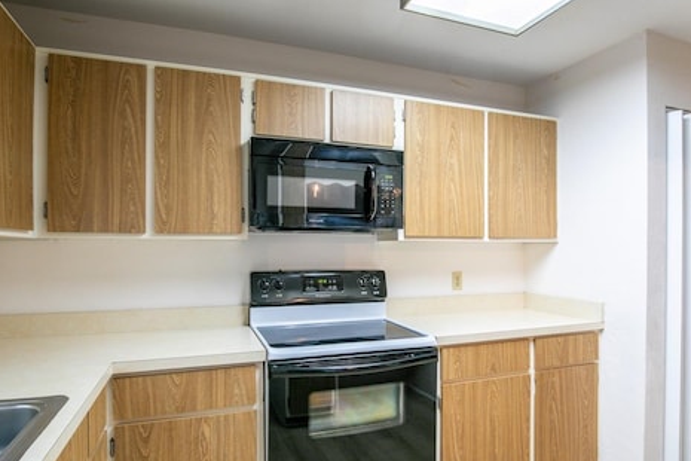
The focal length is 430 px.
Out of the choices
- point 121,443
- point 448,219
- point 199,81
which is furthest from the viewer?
point 448,219

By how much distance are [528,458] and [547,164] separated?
1660mm

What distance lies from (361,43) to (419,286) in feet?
4.65

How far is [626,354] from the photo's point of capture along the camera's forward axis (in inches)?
85.6

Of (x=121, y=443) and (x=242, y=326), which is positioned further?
(x=242, y=326)

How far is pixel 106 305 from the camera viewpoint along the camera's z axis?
212 cm

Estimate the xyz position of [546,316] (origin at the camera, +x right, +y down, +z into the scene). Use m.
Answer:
(1.21, 0.52, 2.54)

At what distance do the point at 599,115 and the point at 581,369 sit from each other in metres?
1.40

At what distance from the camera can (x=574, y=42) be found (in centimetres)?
226

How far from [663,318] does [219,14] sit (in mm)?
2663

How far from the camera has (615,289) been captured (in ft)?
7.34

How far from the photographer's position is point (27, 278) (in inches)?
79.8

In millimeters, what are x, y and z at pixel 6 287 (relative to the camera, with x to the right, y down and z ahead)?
(-1493, 256, 2002)

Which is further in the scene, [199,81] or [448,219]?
[448,219]

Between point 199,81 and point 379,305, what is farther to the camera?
point 379,305

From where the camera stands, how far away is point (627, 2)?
188 centimetres

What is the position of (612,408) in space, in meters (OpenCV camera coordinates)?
(1.44, 0.96, 2.23)

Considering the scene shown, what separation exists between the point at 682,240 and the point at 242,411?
225 centimetres

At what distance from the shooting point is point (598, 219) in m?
2.35

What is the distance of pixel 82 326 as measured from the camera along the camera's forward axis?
2064mm

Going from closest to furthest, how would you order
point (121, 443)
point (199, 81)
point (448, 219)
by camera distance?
point (121, 443)
point (199, 81)
point (448, 219)

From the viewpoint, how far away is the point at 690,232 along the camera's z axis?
2135mm

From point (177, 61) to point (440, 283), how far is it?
6.22 feet
